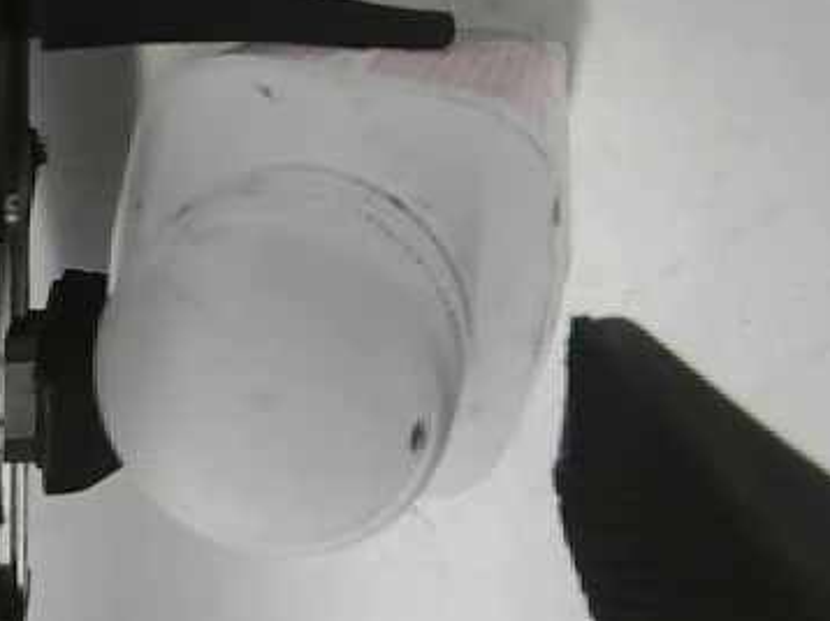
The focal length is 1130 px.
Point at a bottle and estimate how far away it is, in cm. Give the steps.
Location: (497, 149)
Opposite edges: (332, 52), (332, 548)
Span in the image = 548 - 52 = 496 px
Actual span ≈ 5.9 cm
Distance from the camera = focal length * actual span / span in the image = 1130 * 5.9 / 496 = 13.4 cm
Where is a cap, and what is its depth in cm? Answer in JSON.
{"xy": [288, 360], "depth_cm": 11.5}
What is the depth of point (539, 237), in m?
0.14
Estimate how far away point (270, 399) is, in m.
0.12
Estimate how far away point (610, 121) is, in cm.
22.4
